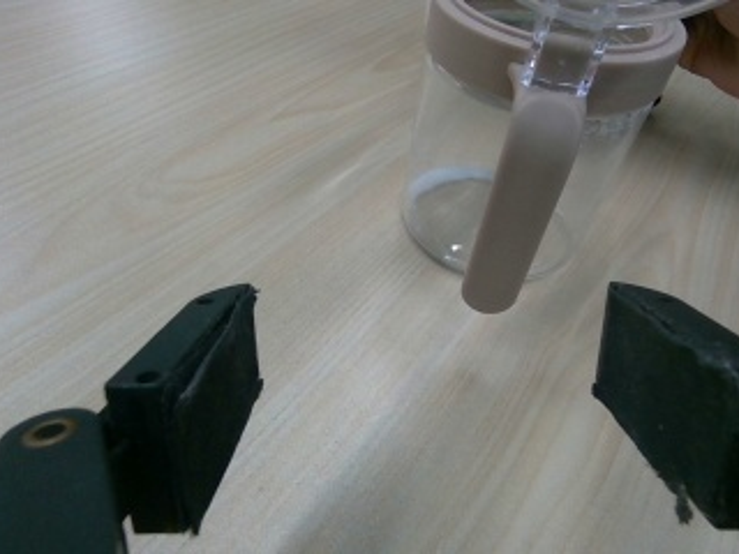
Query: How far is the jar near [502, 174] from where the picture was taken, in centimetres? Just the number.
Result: 13.0
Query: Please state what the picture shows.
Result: The picture shows a transparent container with a beige handle on a light wood-grain surface, seen between two dark gripper fingers.
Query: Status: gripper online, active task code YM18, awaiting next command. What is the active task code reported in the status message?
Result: The active task code is YM18.
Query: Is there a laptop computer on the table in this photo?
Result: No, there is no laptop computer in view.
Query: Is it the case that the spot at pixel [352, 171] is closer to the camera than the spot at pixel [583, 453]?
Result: nope
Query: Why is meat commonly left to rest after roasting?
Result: Resting allows the juices to redistribute, so that less liquid is lost when the meat is carved.
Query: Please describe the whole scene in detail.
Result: A clear container with a beige collar and a beige handle stands on a table with a pale wood-grain surface. Two dark gripper fingers enter from the lower left and right edges. A brownish object is partly visible at the upper right corner.
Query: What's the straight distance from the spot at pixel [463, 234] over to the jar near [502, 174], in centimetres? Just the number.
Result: 5.8
